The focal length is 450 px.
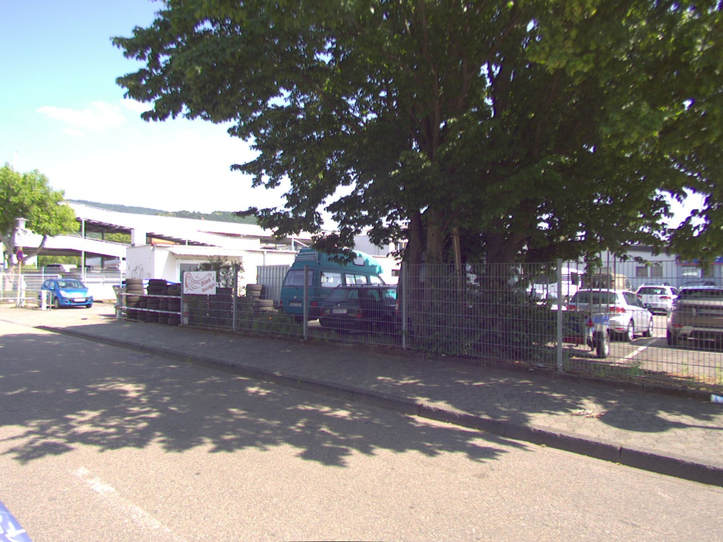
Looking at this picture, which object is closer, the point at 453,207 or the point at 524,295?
the point at 453,207

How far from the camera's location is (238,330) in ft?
36.5

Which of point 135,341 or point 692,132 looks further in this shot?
point 135,341

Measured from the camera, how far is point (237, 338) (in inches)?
405

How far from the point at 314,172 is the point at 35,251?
4359 cm

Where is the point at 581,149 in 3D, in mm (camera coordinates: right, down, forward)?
(3845, -2073, 8137)

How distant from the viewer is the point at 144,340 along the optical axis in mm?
10197

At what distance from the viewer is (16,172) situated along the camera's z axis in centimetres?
3279

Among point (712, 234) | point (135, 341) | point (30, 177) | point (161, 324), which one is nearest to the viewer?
point (712, 234)

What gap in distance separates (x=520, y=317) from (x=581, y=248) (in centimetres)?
165

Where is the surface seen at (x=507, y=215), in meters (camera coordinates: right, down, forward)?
(2.38, -0.88, 7.55)

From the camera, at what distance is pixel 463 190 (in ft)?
21.5

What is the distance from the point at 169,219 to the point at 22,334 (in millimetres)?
41744

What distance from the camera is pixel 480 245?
8788 millimetres

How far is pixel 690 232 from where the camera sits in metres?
6.51

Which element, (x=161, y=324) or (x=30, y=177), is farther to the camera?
(x=30, y=177)

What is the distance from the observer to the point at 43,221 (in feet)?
109

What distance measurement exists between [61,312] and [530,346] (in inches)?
779

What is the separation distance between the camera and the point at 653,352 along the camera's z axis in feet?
33.6

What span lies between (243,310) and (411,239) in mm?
6404

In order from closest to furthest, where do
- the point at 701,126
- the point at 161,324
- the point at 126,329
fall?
the point at 701,126
the point at 126,329
the point at 161,324

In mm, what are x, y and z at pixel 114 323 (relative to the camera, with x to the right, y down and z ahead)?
(-7843, 1622, 13886)

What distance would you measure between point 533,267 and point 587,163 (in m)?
2.09
